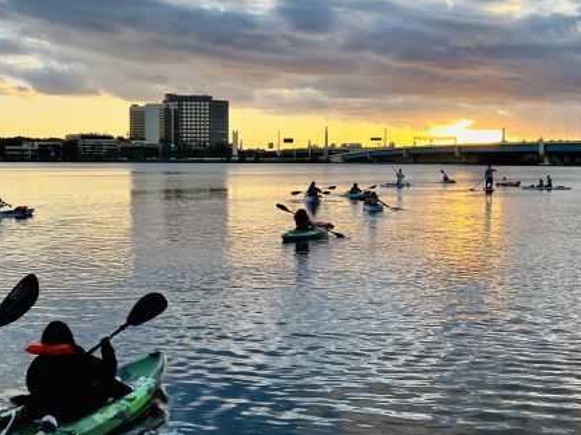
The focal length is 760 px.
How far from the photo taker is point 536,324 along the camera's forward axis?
2064cm

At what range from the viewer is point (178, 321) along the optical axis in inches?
808

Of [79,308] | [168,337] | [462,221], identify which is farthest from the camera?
[462,221]

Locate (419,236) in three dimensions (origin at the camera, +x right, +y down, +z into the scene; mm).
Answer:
(7207, 1077, 43671)

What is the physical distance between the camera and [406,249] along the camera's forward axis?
3727 centimetres

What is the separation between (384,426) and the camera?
12573 millimetres

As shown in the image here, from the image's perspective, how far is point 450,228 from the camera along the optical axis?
48.6m

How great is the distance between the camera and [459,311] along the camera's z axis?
22.3 metres

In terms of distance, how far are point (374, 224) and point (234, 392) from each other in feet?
123

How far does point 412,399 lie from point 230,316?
8.16 meters

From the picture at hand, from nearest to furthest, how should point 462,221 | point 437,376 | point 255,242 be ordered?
point 437,376 → point 255,242 → point 462,221

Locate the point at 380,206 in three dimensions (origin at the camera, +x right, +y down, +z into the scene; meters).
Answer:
(6.96, -0.81, 60.25)

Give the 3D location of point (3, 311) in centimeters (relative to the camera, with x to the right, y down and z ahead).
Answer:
(-496, 162, 1286)

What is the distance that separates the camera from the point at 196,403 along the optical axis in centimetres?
1355

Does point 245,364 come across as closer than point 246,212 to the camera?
Yes

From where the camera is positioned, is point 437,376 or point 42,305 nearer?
point 437,376

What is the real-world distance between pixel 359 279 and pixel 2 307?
17.1 meters

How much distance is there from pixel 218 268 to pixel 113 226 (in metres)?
18.7

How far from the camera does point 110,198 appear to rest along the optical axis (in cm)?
7626

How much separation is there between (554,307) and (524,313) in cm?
157

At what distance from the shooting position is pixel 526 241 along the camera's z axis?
135 ft

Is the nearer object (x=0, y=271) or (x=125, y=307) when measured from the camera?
(x=125, y=307)

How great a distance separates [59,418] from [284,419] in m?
3.73
